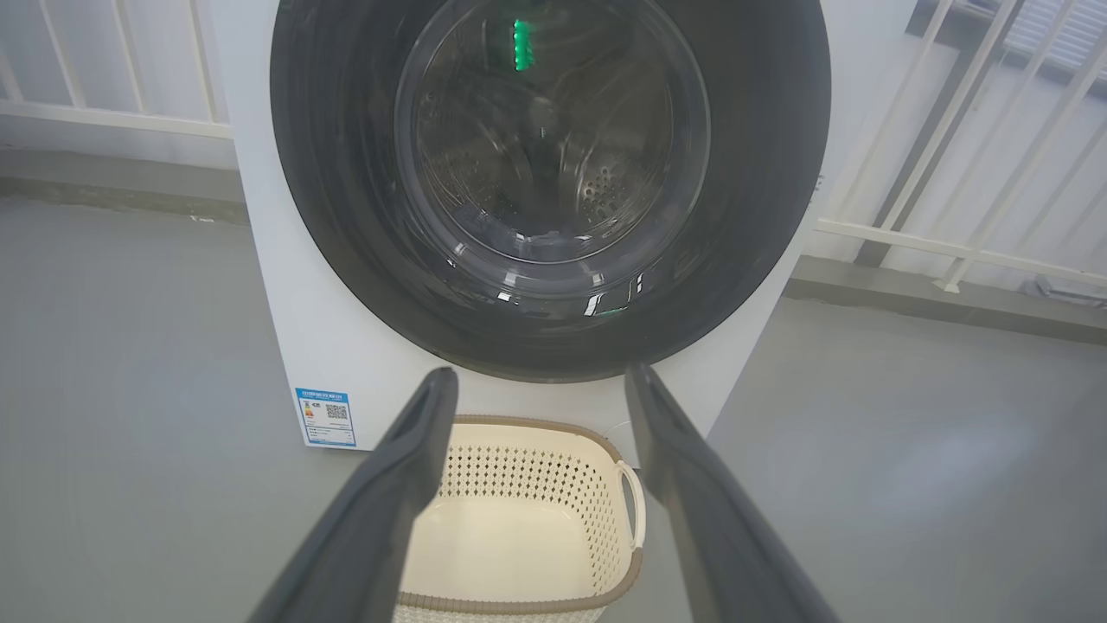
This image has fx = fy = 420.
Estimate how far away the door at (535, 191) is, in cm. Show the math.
Physical span ≈ 45.4 cm
Opposite edges: (291, 191), (810, 191)
Span in pixels = 810 - 291 = 519 px
Distance = focal length · physical span / span in pixels = 420 · 45.4 / 519 = 36.7 cm
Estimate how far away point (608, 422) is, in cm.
57.0
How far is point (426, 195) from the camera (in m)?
0.414
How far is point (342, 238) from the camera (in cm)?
38.4
